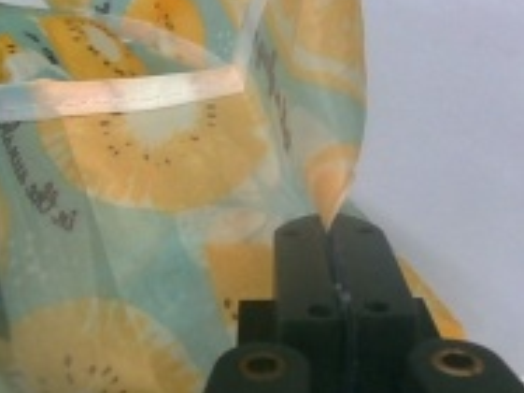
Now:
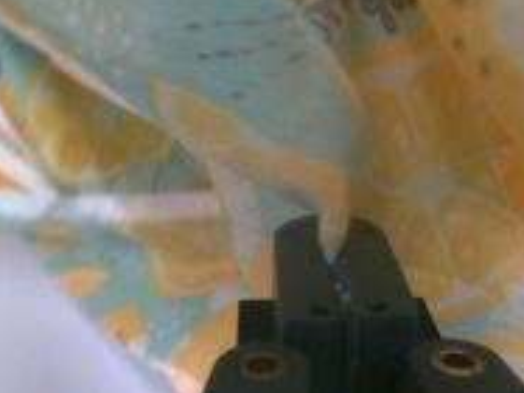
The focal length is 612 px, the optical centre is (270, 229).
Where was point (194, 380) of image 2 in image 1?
out of view
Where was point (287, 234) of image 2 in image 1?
on the gripper
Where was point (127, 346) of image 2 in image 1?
out of view
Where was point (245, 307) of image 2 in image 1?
on the gripper
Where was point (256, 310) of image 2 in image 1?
on the gripper
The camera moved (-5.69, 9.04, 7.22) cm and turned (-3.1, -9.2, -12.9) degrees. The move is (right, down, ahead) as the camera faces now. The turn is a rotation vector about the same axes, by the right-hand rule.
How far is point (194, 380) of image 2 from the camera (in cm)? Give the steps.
In image 1: out of view, so can't triangulate
Depth by eye ~ 15.4 cm
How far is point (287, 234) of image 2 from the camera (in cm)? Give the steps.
In image 1: it moves with the camera, so can't triangulate
Depth by eye ~ 10.9 cm
